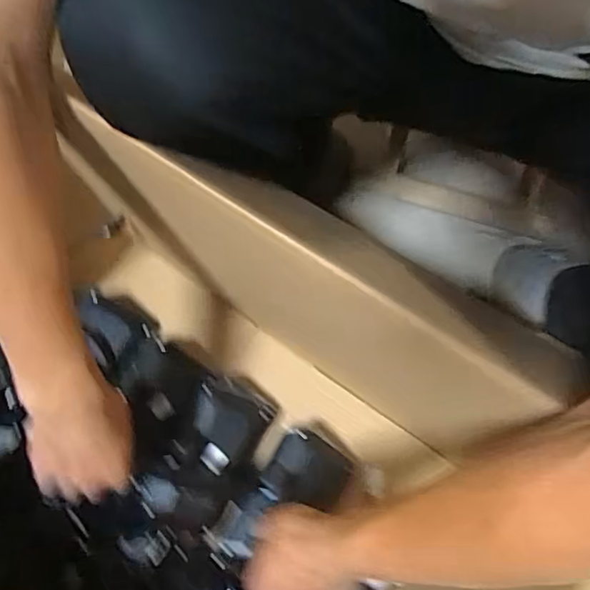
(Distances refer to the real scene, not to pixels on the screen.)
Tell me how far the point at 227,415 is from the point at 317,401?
0.114 metres

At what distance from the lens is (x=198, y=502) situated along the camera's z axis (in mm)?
651

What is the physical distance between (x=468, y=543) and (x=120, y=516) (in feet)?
1.549

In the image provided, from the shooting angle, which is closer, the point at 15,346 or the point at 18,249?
the point at 18,249

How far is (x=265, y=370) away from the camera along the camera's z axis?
0.704 meters

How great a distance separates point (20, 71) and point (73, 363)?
0.201m

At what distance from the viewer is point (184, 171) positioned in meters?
0.352

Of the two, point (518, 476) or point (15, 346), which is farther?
point (15, 346)

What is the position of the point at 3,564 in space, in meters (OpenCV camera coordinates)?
(-0.322, 0.298, 0.619)

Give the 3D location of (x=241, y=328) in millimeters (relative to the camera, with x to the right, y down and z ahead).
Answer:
(-70, 43, 731)

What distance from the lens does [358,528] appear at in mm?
351

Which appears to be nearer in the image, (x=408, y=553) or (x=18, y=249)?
(x=408, y=553)

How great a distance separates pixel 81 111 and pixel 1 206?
8.6 centimetres

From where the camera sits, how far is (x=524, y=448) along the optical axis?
0.263 meters

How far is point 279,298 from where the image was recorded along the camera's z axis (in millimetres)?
574

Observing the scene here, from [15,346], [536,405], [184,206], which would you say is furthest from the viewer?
[184,206]

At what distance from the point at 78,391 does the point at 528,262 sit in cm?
52.5

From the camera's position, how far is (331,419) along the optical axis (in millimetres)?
683

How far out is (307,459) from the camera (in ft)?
2.053

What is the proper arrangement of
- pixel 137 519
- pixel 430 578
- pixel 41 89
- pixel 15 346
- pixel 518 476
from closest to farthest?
1. pixel 518 476
2. pixel 430 578
3. pixel 41 89
4. pixel 15 346
5. pixel 137 519

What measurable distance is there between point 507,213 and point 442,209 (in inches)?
3.34

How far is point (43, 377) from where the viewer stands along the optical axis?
1.352ft

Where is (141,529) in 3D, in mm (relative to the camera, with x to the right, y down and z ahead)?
(-170, 259, 618)
